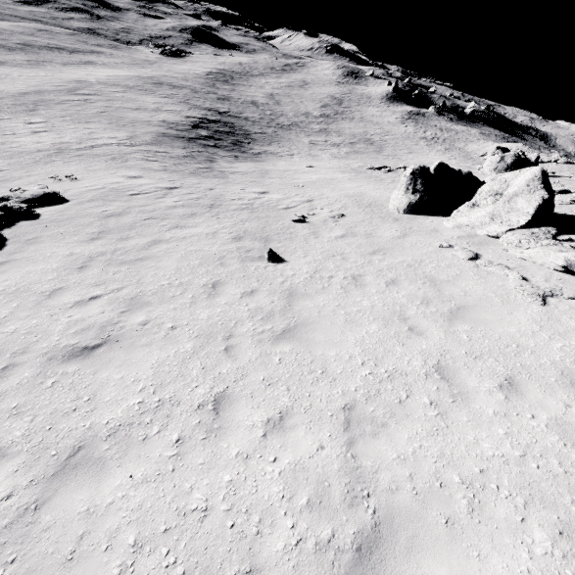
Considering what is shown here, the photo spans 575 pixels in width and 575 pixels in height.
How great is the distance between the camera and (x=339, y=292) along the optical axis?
349 inches

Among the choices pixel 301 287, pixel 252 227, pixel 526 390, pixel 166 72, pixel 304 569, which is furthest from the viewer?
pixel 166 72

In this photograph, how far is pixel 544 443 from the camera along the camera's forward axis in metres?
4.78

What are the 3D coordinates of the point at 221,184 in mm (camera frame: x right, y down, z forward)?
(-4315, -6783, 20405)

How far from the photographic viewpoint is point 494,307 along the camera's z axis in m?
8.05

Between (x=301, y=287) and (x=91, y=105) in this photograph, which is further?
(x=91, y=105)

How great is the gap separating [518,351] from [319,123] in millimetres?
66245

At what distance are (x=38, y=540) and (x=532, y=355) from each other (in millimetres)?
8512

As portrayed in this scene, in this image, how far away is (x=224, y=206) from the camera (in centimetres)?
1614

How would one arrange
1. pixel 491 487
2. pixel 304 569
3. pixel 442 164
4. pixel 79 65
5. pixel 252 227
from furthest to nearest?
1. pixel 79 65
2. pixel 442 164
3. pixel 252 227
4. pixel 491 487
5. pixel 304 569

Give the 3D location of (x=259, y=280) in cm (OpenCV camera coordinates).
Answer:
(-85, -22, 932)

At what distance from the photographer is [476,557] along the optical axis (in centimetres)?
361

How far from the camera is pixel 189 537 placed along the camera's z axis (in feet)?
12.4

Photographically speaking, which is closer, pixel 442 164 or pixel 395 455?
pixel 395 455

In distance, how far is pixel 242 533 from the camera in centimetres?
383

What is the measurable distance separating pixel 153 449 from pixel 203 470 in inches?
34.8

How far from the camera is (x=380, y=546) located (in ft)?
12.2

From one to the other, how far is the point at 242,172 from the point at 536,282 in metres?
21.6

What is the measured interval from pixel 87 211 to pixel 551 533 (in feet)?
54.2

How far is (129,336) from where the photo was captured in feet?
22.7

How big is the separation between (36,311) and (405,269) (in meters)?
10.2

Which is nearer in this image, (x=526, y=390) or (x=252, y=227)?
(x=526, y=390)

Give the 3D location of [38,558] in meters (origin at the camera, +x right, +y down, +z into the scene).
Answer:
(-2.82, 3.07, 3.58)
